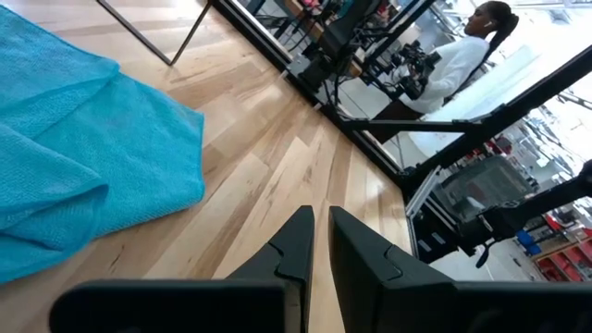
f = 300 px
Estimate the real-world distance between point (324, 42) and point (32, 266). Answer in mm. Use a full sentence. The 3D distance between point (324, 42) and point (32, 266) comes to 646 millimeters.
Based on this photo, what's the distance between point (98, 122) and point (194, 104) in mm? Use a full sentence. The segment joining point (98, 122) and point (194, 104) has a length of 145 millimeters.
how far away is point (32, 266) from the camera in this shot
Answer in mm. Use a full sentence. From the lens, point (32, 266) is about 165 millimeters away.
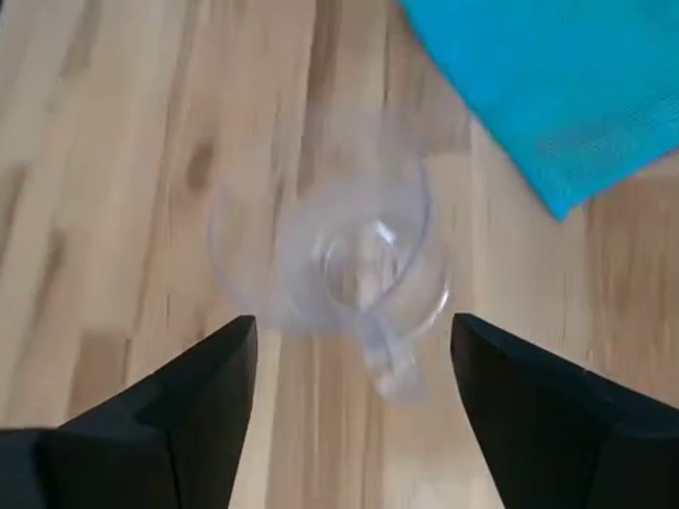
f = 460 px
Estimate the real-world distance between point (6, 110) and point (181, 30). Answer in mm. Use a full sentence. The 3D distance between point (6, 110) and point (181, 30) comes to 169 millimeters.
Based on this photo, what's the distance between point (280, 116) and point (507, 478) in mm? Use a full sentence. The segment joining point (280, 116) and point (507, 478) has a length of 224 millimeters.
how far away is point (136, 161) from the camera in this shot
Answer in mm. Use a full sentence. From the lens, point (136, 161) is about 288 millimeters away.
